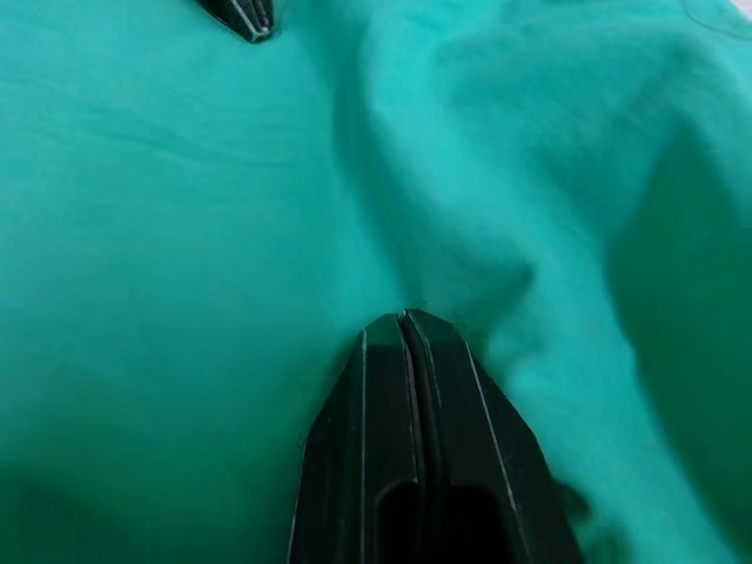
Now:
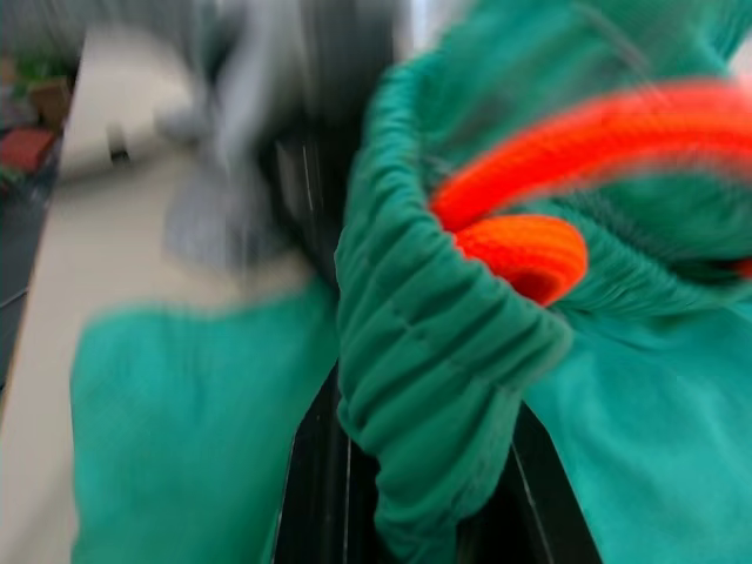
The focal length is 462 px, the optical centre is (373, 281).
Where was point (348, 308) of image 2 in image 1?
moved
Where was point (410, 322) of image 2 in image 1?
moved
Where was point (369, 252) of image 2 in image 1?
moved
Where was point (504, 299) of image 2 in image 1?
out of view
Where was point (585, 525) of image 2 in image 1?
on the gripper
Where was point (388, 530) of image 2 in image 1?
moved
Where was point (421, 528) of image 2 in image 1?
moved
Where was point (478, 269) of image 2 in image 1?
out of view
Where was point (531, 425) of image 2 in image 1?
on the gripper
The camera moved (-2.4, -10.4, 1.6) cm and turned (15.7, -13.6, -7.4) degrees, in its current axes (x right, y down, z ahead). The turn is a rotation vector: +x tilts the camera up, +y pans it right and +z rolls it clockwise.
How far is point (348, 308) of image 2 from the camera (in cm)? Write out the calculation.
In image 1: it moved, so can't triangulate
Depth by eye ~ 6.6 cm
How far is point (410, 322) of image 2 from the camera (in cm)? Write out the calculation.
In image 1: it moved, so can't triangulate
Depth by eye ~ 5.7 cm
